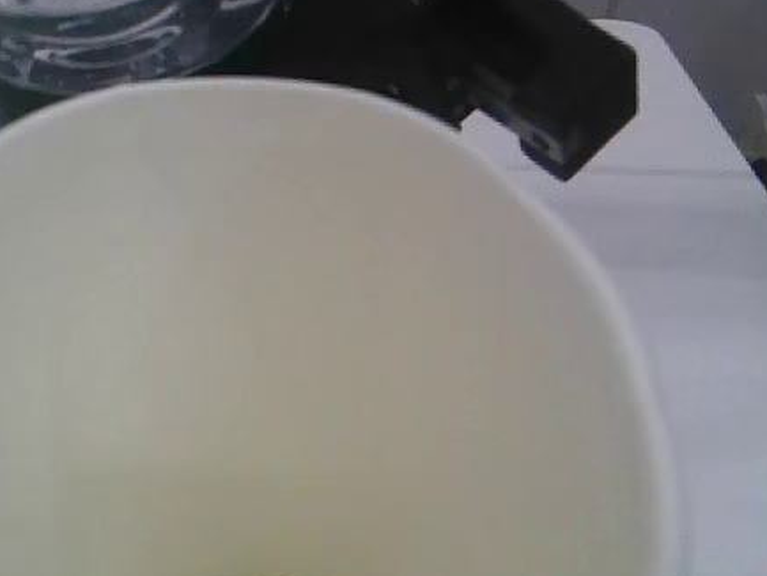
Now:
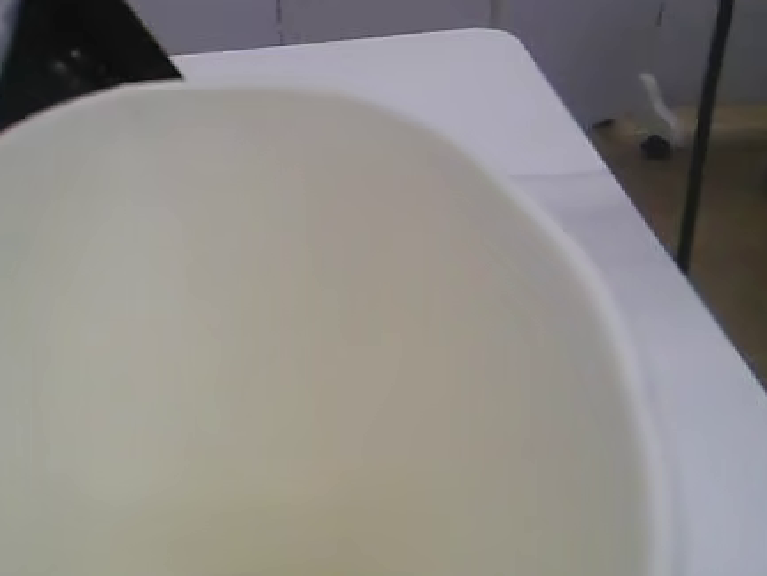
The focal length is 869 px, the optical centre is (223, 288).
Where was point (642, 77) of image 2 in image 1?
[757, 96]
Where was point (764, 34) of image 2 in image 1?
out of view
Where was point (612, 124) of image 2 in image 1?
hidden
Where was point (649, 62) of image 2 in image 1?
out of view
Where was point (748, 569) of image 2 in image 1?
out of view
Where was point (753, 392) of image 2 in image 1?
out of view
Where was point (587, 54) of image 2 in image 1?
[704, 65]
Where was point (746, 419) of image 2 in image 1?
out of view
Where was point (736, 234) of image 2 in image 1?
out of view
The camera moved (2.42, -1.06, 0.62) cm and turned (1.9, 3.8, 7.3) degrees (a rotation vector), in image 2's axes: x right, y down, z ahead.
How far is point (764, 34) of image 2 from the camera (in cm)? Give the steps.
Match in image 1: out of view, so can't triangulate
Depth ≈ 170.0 cm
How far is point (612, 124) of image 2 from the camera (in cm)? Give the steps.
Match in image 1: hidden, so can't triangulate
Depth ≈ 179.7 cm
